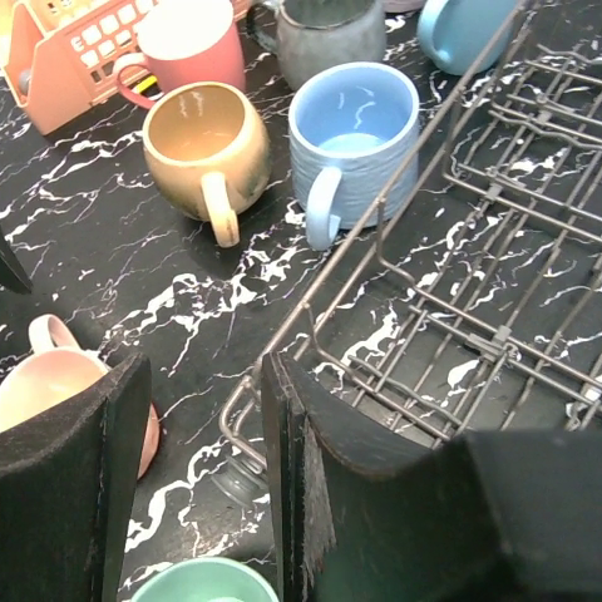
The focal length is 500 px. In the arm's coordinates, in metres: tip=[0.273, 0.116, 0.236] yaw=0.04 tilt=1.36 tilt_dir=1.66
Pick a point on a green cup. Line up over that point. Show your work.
Green cup: pixel (202, 580)
Going straight down, the gripper lands at: (287, 472)
Error right in the image ≈ -0.050 m
Error up in the image ≈ -0.064 m
Image right, in the arm's axes = (cos(yaw), sin(yaw)) = (cos(0.04), sin(0.04)) = (0.999, 0.040)
Image up, in the arm's axes = (-sin(yaw), cos(yaw)) = (-0.040, 0.999)
Move = error right × image right + error up × image up = -0.050 × (0.999, 0.040) + (-0.064) × (-0.040, 0.999) = (-0.047, -0.066) m
Goal = tip + move = (0.273, 0.116) + (-0.047, -0.066) = (0.226, 0.050) m
Distance to move = √((-0.047)² + (-0.066)²) = 0.081 m
Lined up to begin with (within 0.02 m)? 0.081 ≥ 0.02, so no
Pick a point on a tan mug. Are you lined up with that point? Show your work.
Tan mug: pixel (205, 137)
Going straight down, the gripper lands at: (287, 472)
Error right in the image ≈ -0.047 m
Error up in the image ≈ 0.268 m
Image right, in the arm's axes = (cos(yaw), sin(yaw)) = (cos(0.04), sin(0.04)) = (0.999, 0.040)
Image up, in the arm's axes = (-sin(yaw), cos(yaw)) = (-0.040, 0.999)
Move = error right × image right + error up × image up = -0.047 × (0.999, 0.040) + 0.268 × (-0.040, 0.999) = (-0.058, 0.266) m
Goal = tip + move = (0.273, 0.116) + (-0.058, 0.266) = (0.215, 0.382) m
Distance to move = √((-0.058)² + 0.266²) = 0.272 m
Lined up (within 0.02 m)? 0.272 ≥ 0.02, so no
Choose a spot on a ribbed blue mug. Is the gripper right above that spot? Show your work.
Ribbed blue mug: pixel (353, 118)
Going straight down, the gripper lands at: (287, 472)
Error right in the image ≈ 0.076 m
Error up in the image ≈ 0.259 m
Image right, in the arm's axes = (cos(yaw), sin(yaw)) = (cos(0.04), sin(0.04)) = (0.999, 0.040)
Image up, in the arm's axes = (-sin(yaw), cos(yaw)) = (-0.040, 0.999)
Move = error right × image right + error up × image up = 0.076 × (0.999, 0.040) + 0.259 × (-0.040, 0.999) = (0.066, 0.262) m
Goal = tip + move = (0.273, 0.116) + (0.066, 0.262) = (0.339, 0.378) m
Distance to move = √(0.066² + 0.262²) = 0.270 m
Lined up (within 0.02 m)? 0.270 ≥ 0.02, so no
